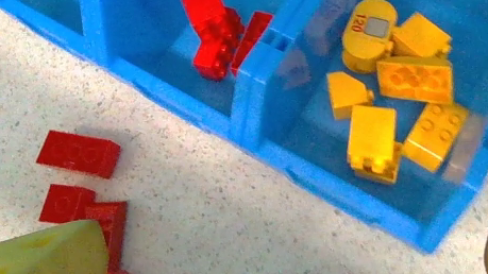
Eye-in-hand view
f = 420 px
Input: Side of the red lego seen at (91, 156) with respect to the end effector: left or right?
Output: My answer: left.
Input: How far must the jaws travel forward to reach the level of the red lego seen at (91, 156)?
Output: Around 9.0 inches forward.
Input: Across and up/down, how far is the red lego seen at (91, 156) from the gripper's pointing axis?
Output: You'd move 6.9 inches left and 5.6 inches down.
